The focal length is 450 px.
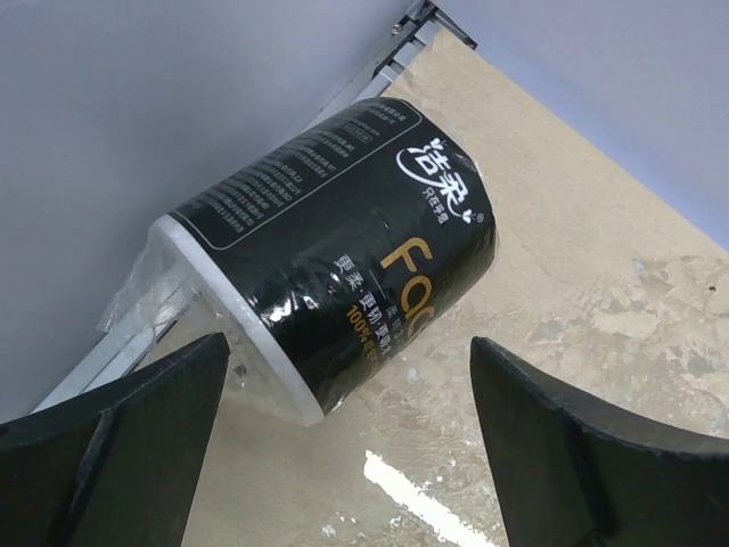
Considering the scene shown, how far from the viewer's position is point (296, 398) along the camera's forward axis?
14.0 centimetres

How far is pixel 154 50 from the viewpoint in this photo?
0.143 m

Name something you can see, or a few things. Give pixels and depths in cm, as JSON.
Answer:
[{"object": "black paper towel roll", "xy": [341, 251], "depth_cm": 14.5}]

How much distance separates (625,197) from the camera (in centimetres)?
31.3

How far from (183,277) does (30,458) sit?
89 mm

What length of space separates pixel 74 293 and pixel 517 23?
312 mm

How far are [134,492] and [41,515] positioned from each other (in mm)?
27

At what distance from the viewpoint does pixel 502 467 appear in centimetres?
11.6

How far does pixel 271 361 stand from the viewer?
134mm

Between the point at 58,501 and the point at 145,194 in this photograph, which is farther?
the point at 145,194

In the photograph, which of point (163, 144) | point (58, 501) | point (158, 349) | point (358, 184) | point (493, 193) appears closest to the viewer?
point (58, 501)

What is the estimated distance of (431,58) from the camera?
305mm

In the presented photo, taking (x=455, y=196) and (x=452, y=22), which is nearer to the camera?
(x=455, y=196)

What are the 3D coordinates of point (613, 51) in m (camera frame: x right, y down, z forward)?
(0.155, -0.144, 0.281)

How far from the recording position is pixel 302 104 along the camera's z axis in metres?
0.272

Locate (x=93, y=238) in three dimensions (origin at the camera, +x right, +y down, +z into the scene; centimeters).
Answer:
(-11.3, -1.6, 17.8)

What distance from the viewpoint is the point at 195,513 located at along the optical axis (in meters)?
0.199

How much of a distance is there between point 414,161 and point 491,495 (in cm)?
17.9
